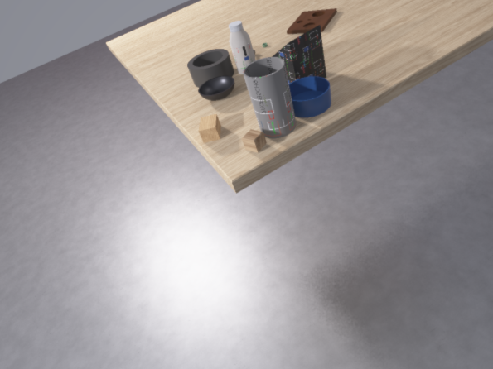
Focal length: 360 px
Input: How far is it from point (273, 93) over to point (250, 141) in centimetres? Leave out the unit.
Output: 8.9
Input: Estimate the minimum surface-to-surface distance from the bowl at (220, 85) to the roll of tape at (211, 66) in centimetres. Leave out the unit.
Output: 1.1
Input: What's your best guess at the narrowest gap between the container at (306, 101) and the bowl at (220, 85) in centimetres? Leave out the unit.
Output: 13.7
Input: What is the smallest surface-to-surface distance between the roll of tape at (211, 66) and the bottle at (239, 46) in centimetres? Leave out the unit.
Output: 1.0
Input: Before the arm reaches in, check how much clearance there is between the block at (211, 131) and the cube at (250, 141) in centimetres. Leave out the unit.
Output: 7.0
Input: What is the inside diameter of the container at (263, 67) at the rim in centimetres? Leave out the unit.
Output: 6.4
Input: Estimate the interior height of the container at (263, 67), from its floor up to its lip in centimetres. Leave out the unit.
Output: 11.1
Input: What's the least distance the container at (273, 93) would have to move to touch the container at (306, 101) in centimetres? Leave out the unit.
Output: 0.5
